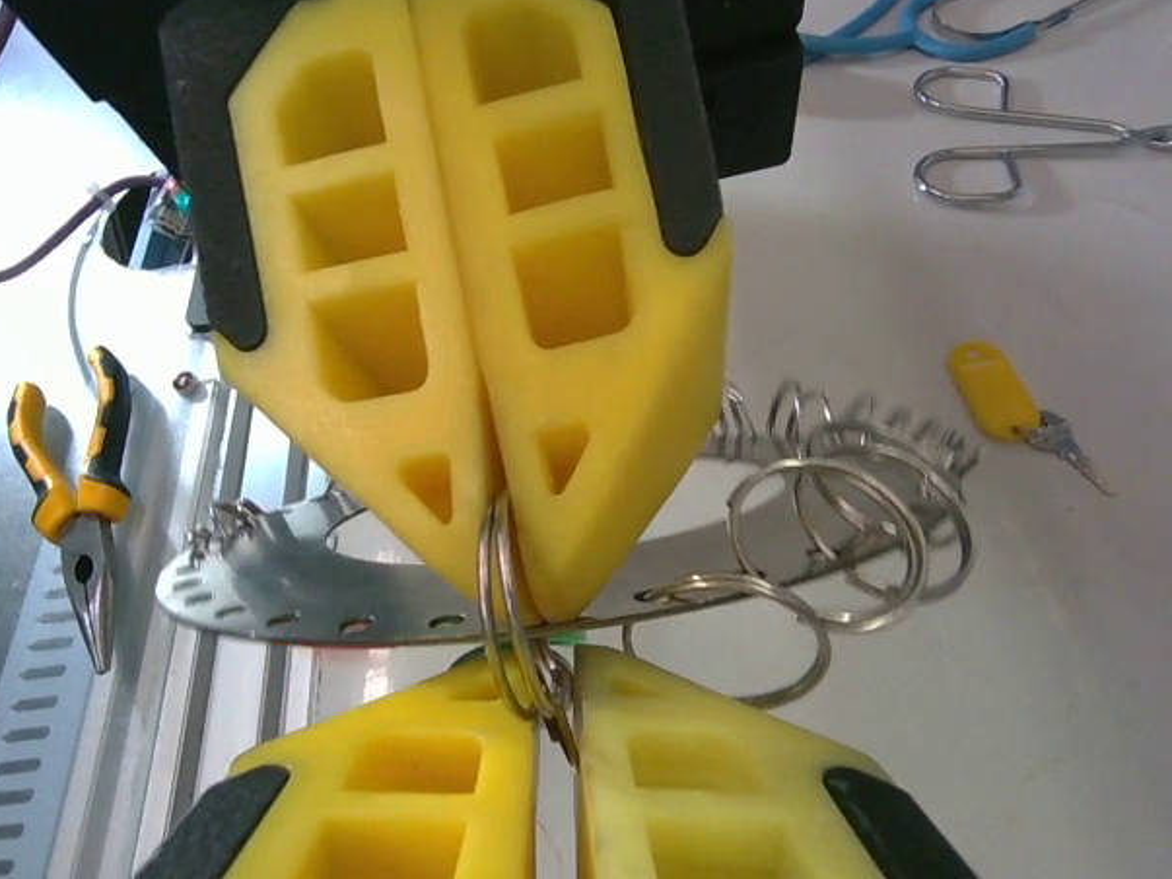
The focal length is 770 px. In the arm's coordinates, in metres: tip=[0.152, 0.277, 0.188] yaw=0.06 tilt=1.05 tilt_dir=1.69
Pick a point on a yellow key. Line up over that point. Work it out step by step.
Yellow key: at (998, 397)
Where the gripper would land: (557, 685)
Error right in the image ≈ 0.155 m
Error up in the image ≈ 0.145 m
Image right, in the arm's axes = (cos(yaw), sin(yaw)) = (cos(0.06), sin(0.06)) = (0.998, 0.060)
Image up, in the arm's axes = (-sin(yaw), cos(yaw)) = (-0.060, 0.998)
Move = error right · image right + error up · image up = 0.155 · (0.998, 0.060) + 0.145 · (-0.060, 0.998) = (0.146, 0.154) m
Goal = tip + move = (0.152, 0.277) + (0.146, 0.154) = (0.298, 0.431) m
Distance to move = √(0.146² + 0.154²) = 0.212 m
Lined up before the move (within 0.02 m)? 0.212 ≥ 0.02, so no
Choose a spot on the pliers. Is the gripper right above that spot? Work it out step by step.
Pliers: at (76, 524)
Where the gripper would land: (557, 685)
Error right in the image ≈ -0.214 m
Error up in the image ≈ 0.108 m
Image right, in the arm's axes = (cos(yaw), sin(yaw)) = (cos(0.06), sin(0.06)) = (0.998, 0.060)
Image up, in the arm's axes = (-sin(yaw), cos(yaw)) = (-0.060, 0.998)
Move = error right · image right + error up · image up = -0.214 · (0.998, 0.060) + 0.108 · (-0.060, 0.998) = (-0.220, 0.095) m
Goal = tip + move = (0.152, 0.277) + (-0.220, 0.095) = (-0.068, 0.372) m
Distance to move = √((-0.220)² + 0.095²) = 0.240 m
Lined up (within 0.02 m)? 0.240 ≥ 0.02, so no
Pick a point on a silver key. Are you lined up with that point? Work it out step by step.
Silver key: at (1052, 436)
Where the gripper would land: (557, 685)
Error right in the image ≈ 0.171 m
Error up in the image ≈ 0.128 m
Image right, in the arm's axes = (cos(yaw), sin(yaw)) = (cos(0.06), sin(0.06)) = (0.998, 0.060)
Image up, in the arm's axes = (-sin(yaw), cos(yaw)) = (-0.060, 0.998)
Move = error right · image right + error up · image up = 0.171 · (0.998, 0.060) + 0.128 · (-0.060, 0.998) = (0.163, 0.138) m
Goal = tip + move = (0.152, 0.277) + (0.163, 0.138) = (0.315, 0.415) m
Distance to move = √(0.163² + 0.138²) = 0.214 m
Lined up (within 0.02 m)? 0.214 ≥ 0.02, so no
